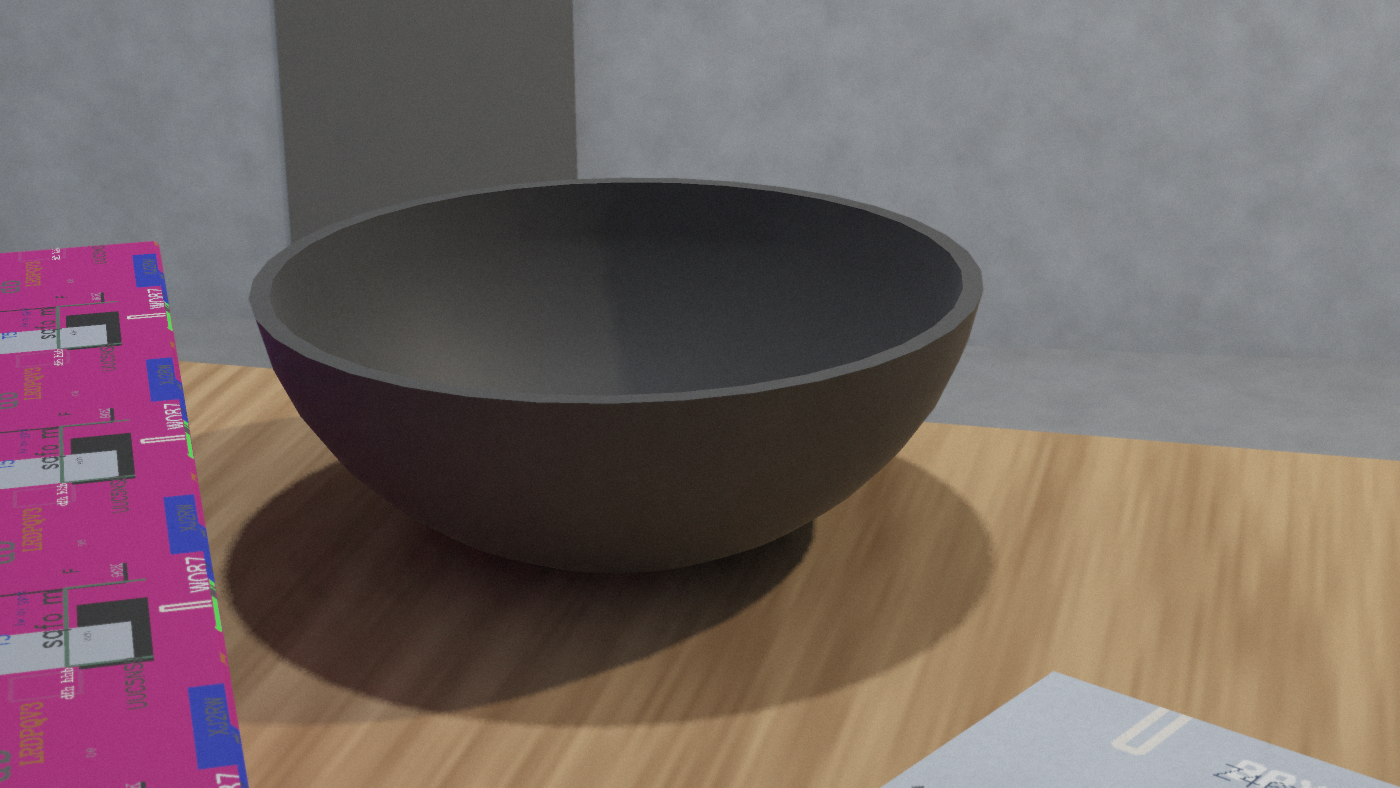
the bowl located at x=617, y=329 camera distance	0.41 meters
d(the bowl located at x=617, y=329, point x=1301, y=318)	2.40 meters
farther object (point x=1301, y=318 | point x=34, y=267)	Point x=1301, y=318
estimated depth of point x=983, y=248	2.73 meters
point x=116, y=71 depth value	2.79 meters
